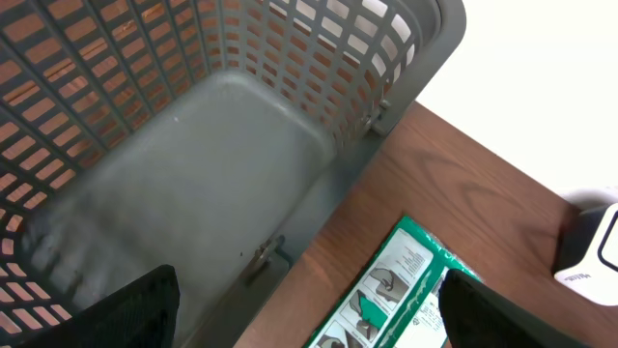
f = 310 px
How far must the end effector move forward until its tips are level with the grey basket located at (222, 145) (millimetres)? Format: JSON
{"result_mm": 351}
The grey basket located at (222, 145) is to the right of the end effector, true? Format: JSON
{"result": false}
